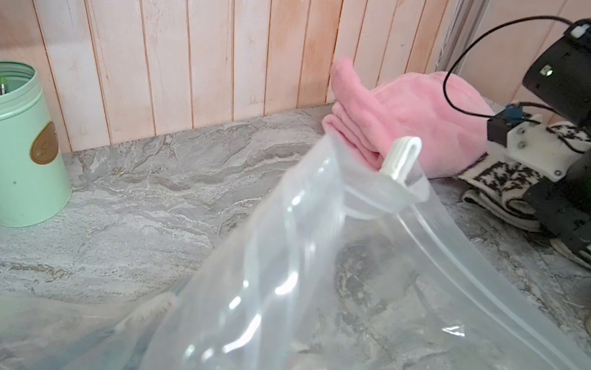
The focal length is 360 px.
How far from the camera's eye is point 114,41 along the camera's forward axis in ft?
1.545

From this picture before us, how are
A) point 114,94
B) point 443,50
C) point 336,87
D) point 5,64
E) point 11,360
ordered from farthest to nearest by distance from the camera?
1. point 443,50
2. point 336,87
3. point 114,94
4. point 5,64
5. point 11,360

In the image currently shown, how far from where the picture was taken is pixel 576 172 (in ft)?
1.320

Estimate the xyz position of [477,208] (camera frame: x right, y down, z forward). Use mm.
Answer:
(221, 29, 529)

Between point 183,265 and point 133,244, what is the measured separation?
0.217 ft

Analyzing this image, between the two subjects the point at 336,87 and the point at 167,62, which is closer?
the point at 167,62

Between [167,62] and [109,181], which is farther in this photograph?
[167,62]

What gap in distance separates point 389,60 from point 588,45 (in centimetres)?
43.6

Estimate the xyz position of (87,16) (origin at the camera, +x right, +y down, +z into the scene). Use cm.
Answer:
(-27.4, -21.0, 43.8)

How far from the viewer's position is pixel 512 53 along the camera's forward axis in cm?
75.5

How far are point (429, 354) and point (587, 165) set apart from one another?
0.210 meters

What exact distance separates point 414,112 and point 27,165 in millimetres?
516

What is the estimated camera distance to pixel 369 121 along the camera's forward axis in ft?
1.717

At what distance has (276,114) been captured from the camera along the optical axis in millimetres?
643

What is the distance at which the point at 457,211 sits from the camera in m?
0.517

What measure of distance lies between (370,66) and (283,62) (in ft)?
0.622

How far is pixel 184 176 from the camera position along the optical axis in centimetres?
48.2

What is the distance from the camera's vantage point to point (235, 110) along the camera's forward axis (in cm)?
63.3

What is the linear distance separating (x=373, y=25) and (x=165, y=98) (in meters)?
0.388

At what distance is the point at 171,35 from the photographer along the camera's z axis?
20.13 inches

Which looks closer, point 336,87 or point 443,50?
point 336,87

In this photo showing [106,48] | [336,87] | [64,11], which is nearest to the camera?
[64,11]

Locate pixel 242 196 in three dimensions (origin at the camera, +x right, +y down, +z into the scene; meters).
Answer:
(-0.072, 0.015, 0.470)
